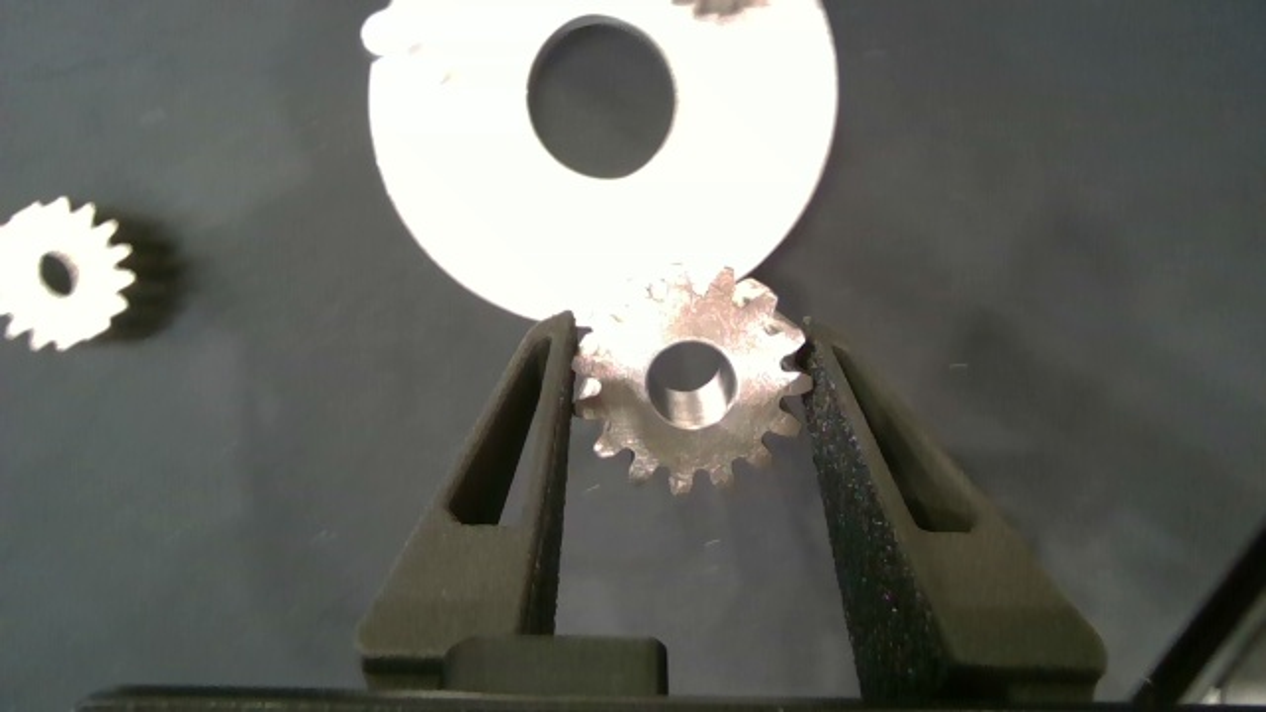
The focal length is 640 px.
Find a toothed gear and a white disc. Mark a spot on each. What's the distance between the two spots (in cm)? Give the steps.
Toothed gear: pixel (50, 230), depth ≈ 18.4 cm
White disc: pixel (542, 234), depth ≈ 19.8 cm
Gap across the image ≈ 14.1 cm
Depth gap = 19.8 − 18.4 = 1.4 cm
Total distance = √(gap across the image² + depth gap²) = √(14.1² + 1.4²) = 14.2 cm
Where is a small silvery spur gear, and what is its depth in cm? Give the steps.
Position in the image: (693, 422)
Opposite edges: (604, 429), (797, 328)
Size in the image = √((797 − 604)² + (429 − 328)²) = 218 px
True size ≈ 3.8 cm
Distance from the camera = focal length × true size ÷ size in the image = 640 × 3.8 ÷ 218 = 11.2 cm
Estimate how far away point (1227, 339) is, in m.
0.200
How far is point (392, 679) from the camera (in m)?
0.064
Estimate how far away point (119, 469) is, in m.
0.213
